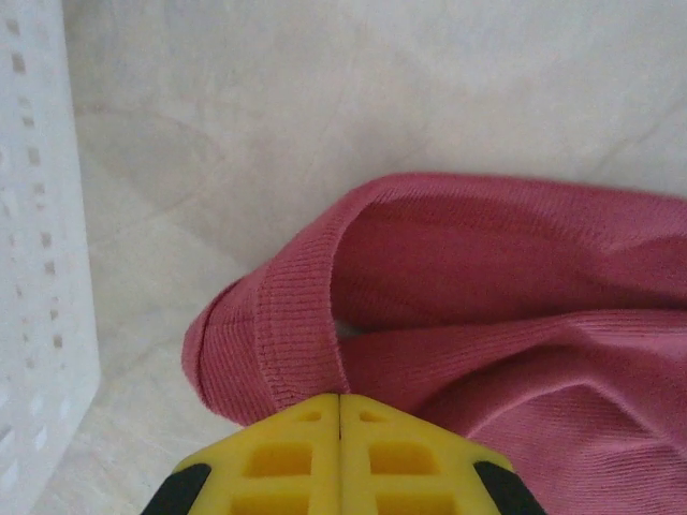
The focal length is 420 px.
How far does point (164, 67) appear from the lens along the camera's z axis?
0.436 feet

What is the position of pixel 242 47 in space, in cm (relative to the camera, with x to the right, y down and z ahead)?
(-3.0, -6.5, 13.0)

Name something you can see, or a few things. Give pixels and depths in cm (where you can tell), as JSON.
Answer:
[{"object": "white mesh basket", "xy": [32, 269]}, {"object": "pale table", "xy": [323, 97], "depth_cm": 13.1}]

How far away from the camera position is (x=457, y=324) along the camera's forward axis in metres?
0.14

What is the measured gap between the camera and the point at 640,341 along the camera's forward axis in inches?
5.02

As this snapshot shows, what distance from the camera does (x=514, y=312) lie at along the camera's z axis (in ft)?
0.45

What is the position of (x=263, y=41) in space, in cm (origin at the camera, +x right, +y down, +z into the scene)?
(-2.3, -6.7, 12.9)

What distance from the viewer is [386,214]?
0.434 ft

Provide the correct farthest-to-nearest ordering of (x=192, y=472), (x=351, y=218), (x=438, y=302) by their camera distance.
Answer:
(x=438, y=302) > (x=351, y=218) > (x=192, y=472)

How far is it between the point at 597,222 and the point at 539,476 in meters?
0.09

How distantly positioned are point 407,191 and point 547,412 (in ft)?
0.29

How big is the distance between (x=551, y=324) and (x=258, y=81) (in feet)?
0.39

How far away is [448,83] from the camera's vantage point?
0.13 meters

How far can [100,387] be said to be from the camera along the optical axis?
0.16 meters

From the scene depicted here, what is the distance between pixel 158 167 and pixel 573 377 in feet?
0.48

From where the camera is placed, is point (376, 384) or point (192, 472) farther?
point (376, 384)

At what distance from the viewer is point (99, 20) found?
0.13 meters
